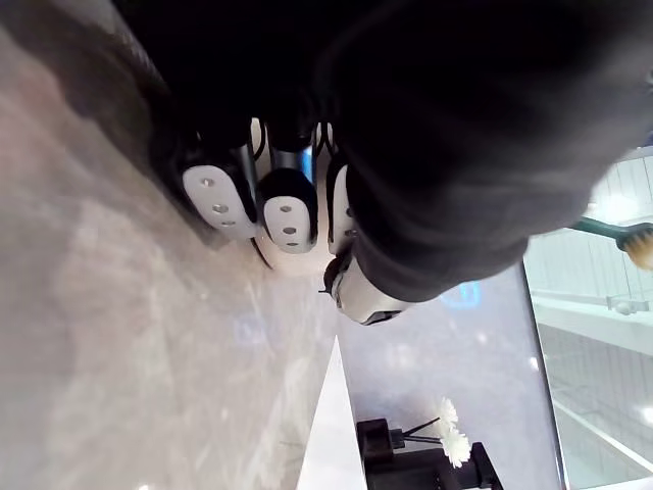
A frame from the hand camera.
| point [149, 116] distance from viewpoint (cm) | 7.9 |
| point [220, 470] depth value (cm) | 9.2 |
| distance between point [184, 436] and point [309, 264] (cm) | 9.7 |
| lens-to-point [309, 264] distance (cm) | 16.2 |
